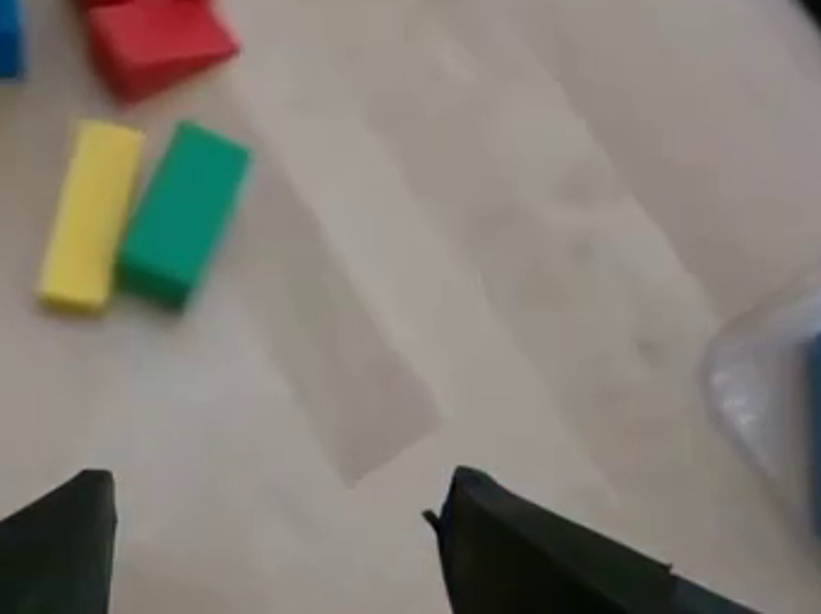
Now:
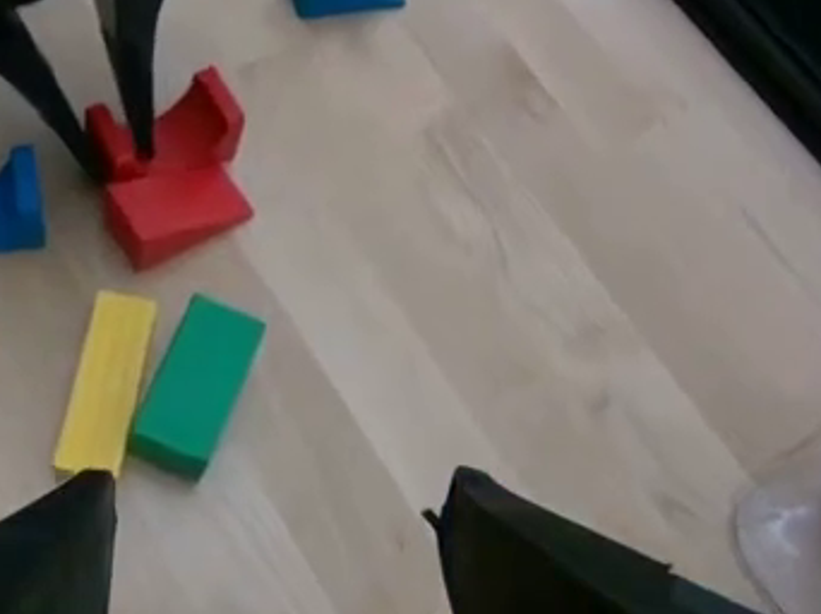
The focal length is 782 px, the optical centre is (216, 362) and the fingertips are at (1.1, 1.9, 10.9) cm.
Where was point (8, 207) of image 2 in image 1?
out of view
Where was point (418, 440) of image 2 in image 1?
[407, 288]
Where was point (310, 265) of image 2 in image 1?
[298, 103]
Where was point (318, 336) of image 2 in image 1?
[306, 181]
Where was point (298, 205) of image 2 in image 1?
[287, 42]
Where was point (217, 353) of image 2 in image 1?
[203, 182]
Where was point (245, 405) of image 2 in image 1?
[231, 234]
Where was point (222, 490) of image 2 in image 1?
[206, 321]
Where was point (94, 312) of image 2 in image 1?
[78, 143]
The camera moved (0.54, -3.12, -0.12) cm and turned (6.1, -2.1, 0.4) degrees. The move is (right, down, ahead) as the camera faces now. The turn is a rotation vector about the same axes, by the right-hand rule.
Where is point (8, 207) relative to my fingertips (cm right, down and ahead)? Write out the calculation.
Same point in image 1: out of view, so can't triangulate
Estimated depth ≈ 30.4 cm
Right of the camera = (x - centre x) × depth / focal length = (8 - 216) × 30.4 / 782 = -8.1 cm
Down from the camera = (y - centre y) × depth / focal length = (207 - 362) × 30.4 / 782 = -6.0 cm
From the fingertips = (right, down, depth) - fingertips = (-8.1, -6.0, 30.4) - (1.1, 1.9, 10.9) = (-9.2, -7.9, 19.5) cm
If I closed now, would that point be between the fingertips? no
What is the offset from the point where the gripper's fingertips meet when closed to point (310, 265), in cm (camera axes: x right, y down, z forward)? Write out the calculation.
Same point in image 1: (298, 103)
Lens distortion: small
Corrected for the turn = (298, 103) rotated by (-6.1, 2.1, -0.4) degrees = (323, 191)
Shift in y = 191 - 265 = -74 px
Pixels from centre = 191 - 362 = -171 px
Depth = (focal length × move down - pixels from centre × move ahead) / shift = (782 × (-3.12) - (-171) × (-0.12)) / (-74) = (-2439.84 - 20.52) / (-74) = -2460.36 / (-74) = 33.2 cm
Right of the camera = (x - centre x) × depth / focal length = (310 - 216) × 33.2 / 782 = 4.0 cm
Down from the camera = (y - centre y) × depth / focal length = (265 - 362) × 33.2 / 782 = -4.1 cm
From the fingertips = (right, down, depth) - fingertips = (4.0, -4.1, 33.2) - (1.1, 1.9, 10.9) = (2.9, -6.0, 22.3) cm
If I closed now, would that point be between the fingertips? no
